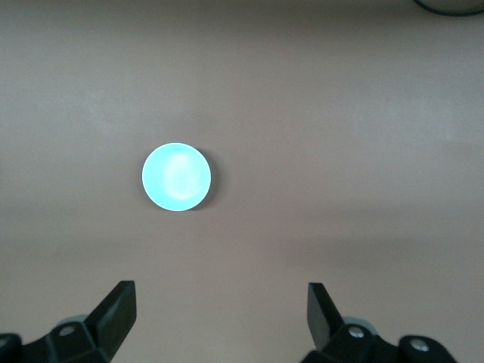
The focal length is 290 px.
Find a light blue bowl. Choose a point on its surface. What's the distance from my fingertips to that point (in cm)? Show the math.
Where the fingertips would meet: at (224, 289), depth ≈ 16.4 cm
Light blue bowl: at (177, 177), depth ≈ 54.4 cm
Forward = object depth - fingertip depth = 54.4 - 16.4 = 38.0 cm
Right of the fingertips ≈ -11.3 cm
Down from the fingertips ≈ -7.0 cm
Distance = √(forward² + right² + down²) = √(38.0² + (-11.3)² + (-7.0)²) = 40.3 cm
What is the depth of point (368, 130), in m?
0.549
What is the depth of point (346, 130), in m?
0.548
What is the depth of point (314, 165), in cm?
55.5
